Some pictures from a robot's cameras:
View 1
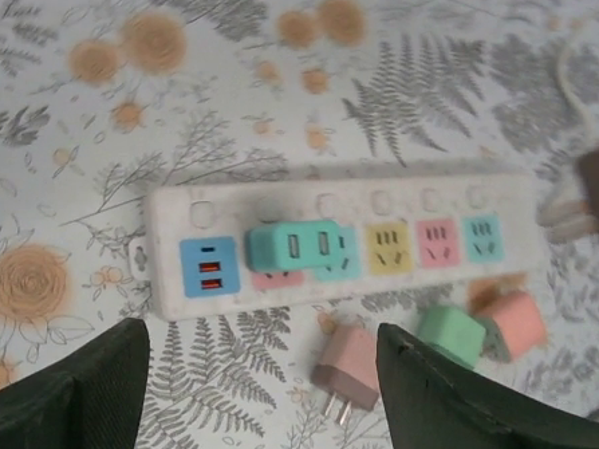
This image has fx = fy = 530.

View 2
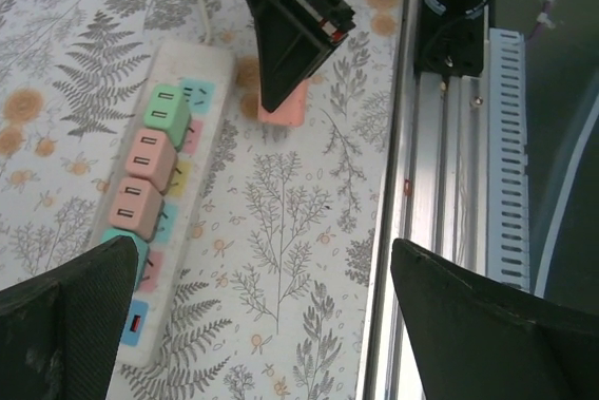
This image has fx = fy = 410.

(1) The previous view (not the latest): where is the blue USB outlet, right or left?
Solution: Right.
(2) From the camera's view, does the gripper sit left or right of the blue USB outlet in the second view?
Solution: Right.
